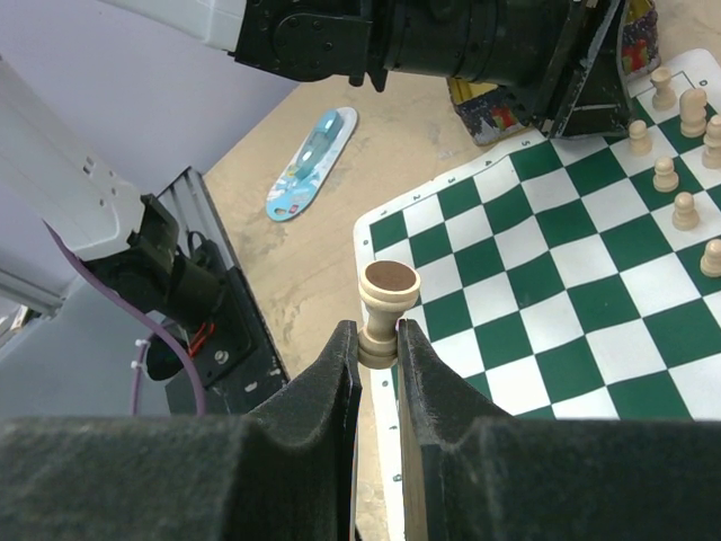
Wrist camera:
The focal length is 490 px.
> Need the closer of the surface at (x=294, y=242) and the surface at (x=593, y=392) to the camera.
The surface at (x=593, y=392) is closest.
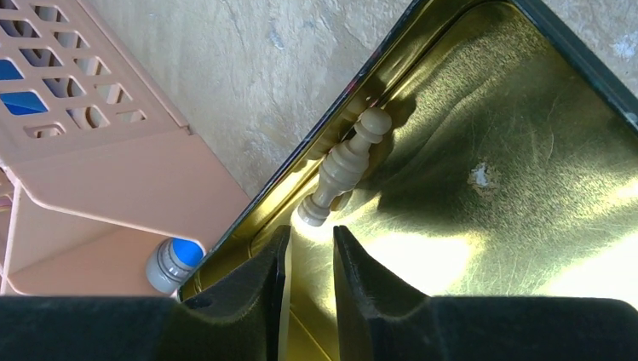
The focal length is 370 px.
> Need the closer of the surface at (x=104, y=251) and the surface at (x=219, y=299) to the camera.
The surface at (x=219, y=299) is closest.
